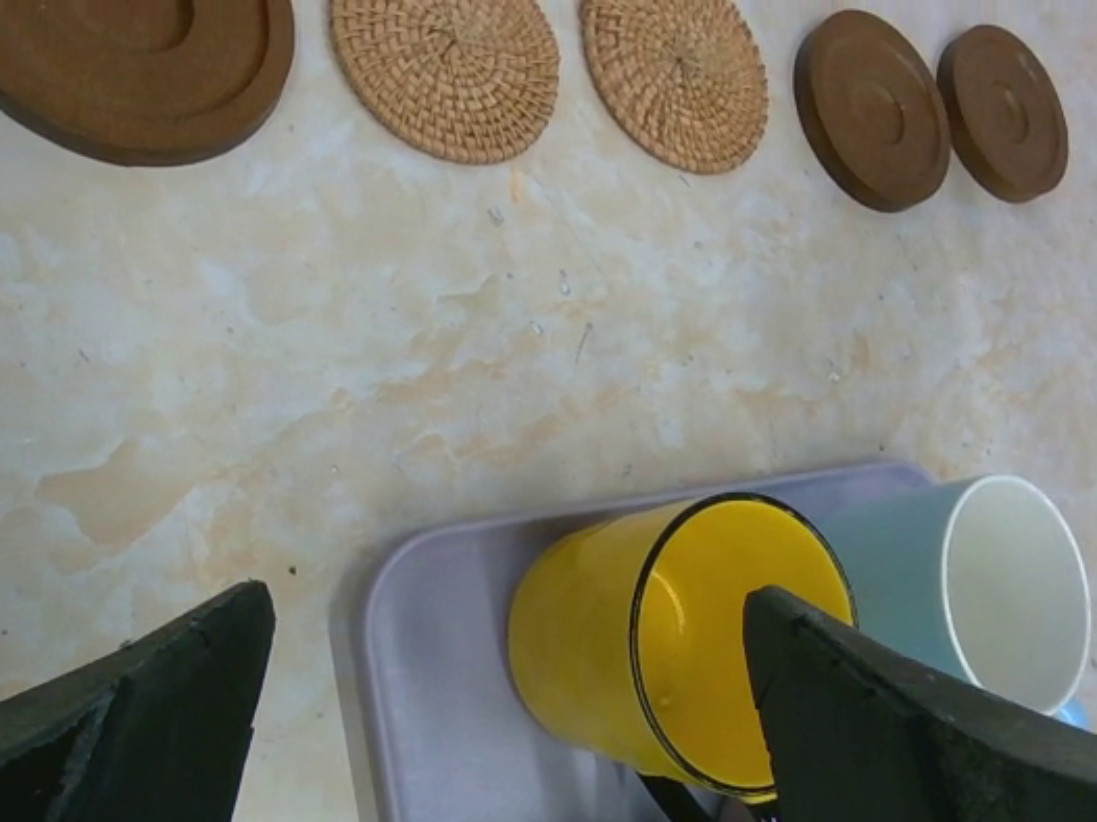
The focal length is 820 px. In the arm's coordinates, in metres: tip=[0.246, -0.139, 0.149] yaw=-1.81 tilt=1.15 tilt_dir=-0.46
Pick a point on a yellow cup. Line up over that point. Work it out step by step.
Yellow cup: pixel (628, 662)
Spot straight below the gripper: (331, 643)
Error right in the picture ≈ 0.061 m
Error up in the picture ≈ -0.008 m
Picture right, in the arm's axes = (cos(yaw), sin(yaw)) = (cos(-1.81), sin(-1.81)) = (-0.237, -0.972)
Picture up, in the arm's axes = (-sin(yaw), cos(yaw)) = (0.972, -0.237)
Move = error right × picture right + error up × picture up = 0.061 × (-0.237, -0.972) + (-0.008) × (0.972, -0.237) = (-0.022, -0.057) m
Goal = tip + move = (0.246, -0.139) + (-0.022, -0.057) = (0.224, -0.196) m
Distance to move = √((-0.022)² + (-0.057)²) = 0.061 m
Lined up before moving (within 0.02 m)? 0.061 ≥ 0.02, so no
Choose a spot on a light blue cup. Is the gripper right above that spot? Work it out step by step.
Light blue cup: pixel (966, 572)
Spot straight below the gripper: (331, 643)
Error right in the picture ≈ 0.226 m
Error up in the picture ≈ 0.029 m
Picture right, in the arm's axes = (cos(yaw), sin(yaw)) = (cos(-1.81), sin(-1.81)) = (-0.237, -0.972)
Picture up, in the arm's axes = (-sin(yaw), cos(yaw)) = (0.972, -0.237)
Move = error right × picture right + error up × picture up = 0.226 × (-0.237, -0.972) + 0.029 × (0.972, -0.237) = (-0.025, -0.227) m
Goal = tip + move = (0.246, -0.139) + (-0.025, -0.227) = (0.221, -0.366) m
Distance to move = √((-0.025)² + (-0.227)²) = 0.228 m
Lined up (within 0.02 m)? 0.228 ≥ 0.02, so no
